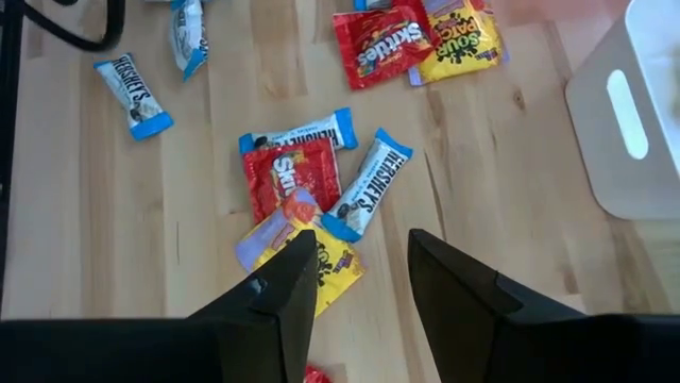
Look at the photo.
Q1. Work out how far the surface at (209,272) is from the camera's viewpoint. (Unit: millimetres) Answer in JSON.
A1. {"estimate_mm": 271}

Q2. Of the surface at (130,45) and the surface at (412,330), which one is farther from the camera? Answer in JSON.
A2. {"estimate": "surface at (130,45)"}

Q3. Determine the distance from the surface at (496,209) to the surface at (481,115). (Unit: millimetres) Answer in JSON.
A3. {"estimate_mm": 77}

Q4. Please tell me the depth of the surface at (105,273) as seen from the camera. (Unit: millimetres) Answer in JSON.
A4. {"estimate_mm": 278}

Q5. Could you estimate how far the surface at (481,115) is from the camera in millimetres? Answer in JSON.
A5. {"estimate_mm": 279}

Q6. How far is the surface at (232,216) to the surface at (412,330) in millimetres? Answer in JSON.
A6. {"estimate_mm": 164}

